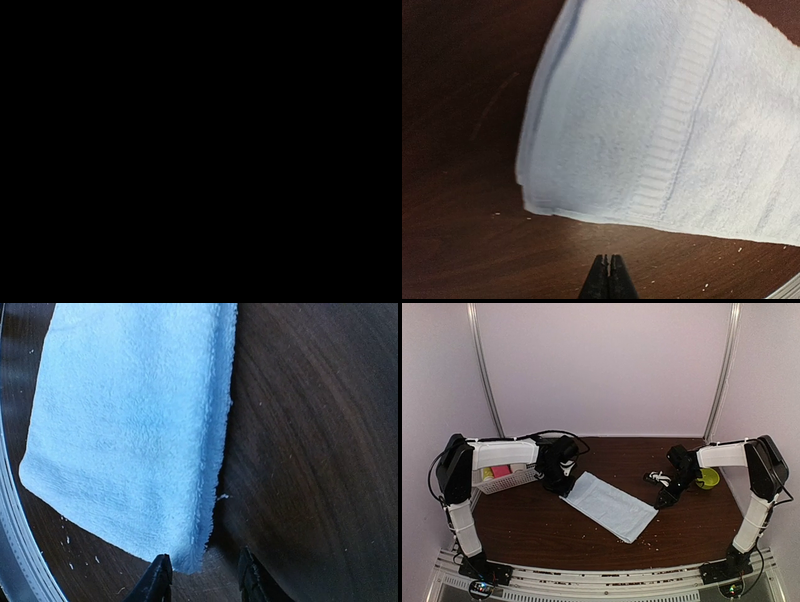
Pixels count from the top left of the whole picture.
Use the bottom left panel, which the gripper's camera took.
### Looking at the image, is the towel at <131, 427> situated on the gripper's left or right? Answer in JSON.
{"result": "left"}

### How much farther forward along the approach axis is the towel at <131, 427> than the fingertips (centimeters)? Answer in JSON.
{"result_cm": 4.8}

